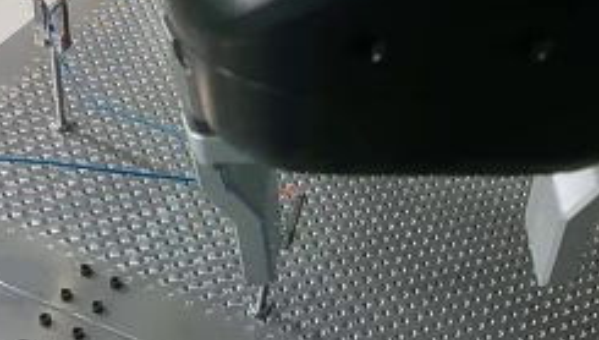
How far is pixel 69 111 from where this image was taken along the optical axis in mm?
836

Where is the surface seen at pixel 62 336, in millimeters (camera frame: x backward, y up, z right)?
(-638, -141, -200)

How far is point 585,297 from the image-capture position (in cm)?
76.0

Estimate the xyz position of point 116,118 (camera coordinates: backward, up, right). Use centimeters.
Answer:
(-83.9, 5.6, -20.1)

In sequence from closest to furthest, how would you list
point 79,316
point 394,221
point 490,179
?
point 79,316
point 394,221
point 490,179

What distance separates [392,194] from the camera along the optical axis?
826 mm

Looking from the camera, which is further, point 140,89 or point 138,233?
point 140,89

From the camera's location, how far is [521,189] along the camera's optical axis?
86.7 cm

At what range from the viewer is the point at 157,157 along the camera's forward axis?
2.652 ft

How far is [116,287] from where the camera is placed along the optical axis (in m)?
0.68

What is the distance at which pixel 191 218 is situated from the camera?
75.5 centimetres

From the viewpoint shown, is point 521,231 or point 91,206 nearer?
point 91,206

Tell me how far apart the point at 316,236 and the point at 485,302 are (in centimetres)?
18.5

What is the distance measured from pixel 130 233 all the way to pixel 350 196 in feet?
0.78

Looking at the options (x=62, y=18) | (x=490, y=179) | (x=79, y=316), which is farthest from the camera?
(x=490, y=179)

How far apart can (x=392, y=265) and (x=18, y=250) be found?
0.36 metres

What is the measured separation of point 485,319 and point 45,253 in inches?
16.65

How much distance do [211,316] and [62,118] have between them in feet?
0.94

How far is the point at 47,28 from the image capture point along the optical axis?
2.371ft

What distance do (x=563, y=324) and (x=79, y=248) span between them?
1.572 feet

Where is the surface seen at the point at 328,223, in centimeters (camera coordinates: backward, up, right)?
(-77.8, -5.7, 3.1)

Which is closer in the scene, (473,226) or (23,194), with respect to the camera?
(23,194)

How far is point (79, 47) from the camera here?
91.6 cm
